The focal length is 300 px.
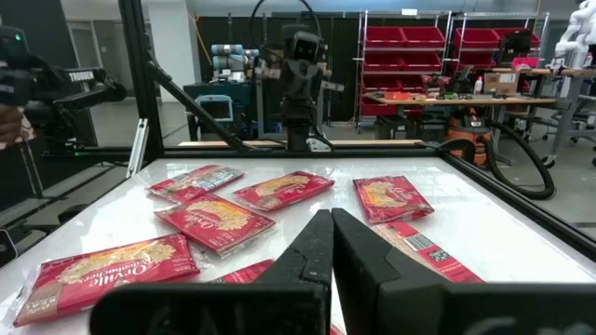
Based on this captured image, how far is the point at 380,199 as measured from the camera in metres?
0.498

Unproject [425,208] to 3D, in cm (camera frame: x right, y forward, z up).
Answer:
(19.4, 46.4, -6.0)

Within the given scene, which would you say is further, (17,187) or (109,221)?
(17,187)

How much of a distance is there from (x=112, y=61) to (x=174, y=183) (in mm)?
4574

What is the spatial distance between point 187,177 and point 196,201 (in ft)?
0.367

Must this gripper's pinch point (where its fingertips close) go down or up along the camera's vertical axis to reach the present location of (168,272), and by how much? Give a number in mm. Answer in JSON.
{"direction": "down", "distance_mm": 92}

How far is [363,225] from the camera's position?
0.293ft

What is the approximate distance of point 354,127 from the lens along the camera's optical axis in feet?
12.922

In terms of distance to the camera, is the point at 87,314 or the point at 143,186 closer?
the point at 87,314

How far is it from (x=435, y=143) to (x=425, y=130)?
222.0 centimetres

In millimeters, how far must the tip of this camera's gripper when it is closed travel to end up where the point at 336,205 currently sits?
404

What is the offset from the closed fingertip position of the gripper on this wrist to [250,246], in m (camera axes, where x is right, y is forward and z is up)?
(-0.074, 0.289, -0.082)

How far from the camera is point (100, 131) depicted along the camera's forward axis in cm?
345.4

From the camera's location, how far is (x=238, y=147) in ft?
2.430

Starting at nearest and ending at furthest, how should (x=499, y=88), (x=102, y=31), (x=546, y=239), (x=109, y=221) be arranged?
1. (x=546, y=239)
2. (x=109, y=221)
3. (x=499, y=88)
4. (x=102, y=31)

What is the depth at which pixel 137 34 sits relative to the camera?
636mm

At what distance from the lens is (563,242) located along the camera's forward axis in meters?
0.402

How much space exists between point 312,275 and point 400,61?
420.0cm

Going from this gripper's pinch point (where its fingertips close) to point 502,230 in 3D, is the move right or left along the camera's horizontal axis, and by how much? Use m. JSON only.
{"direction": "right", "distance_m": 0.282}

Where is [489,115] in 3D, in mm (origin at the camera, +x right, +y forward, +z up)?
(1956, 3085, 560)

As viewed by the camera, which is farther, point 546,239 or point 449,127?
point 449,127

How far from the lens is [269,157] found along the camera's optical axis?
74.3cm

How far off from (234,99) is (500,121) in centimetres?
269.0

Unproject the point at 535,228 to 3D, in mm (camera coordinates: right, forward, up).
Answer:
(344, 435, -85)

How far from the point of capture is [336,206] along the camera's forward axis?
504mm

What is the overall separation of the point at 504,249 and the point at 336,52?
4.152m

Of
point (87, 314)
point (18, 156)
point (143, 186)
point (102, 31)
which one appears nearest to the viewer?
point (87, 314)
